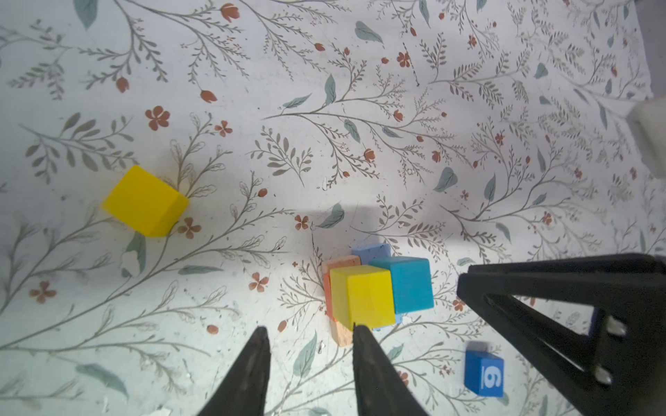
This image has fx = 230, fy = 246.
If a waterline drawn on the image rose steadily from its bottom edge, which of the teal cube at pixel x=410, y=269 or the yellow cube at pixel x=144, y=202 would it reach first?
the teal cube
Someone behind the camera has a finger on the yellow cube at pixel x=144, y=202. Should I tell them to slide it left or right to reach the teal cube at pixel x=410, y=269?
right
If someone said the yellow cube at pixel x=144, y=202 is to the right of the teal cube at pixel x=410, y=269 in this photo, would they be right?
no
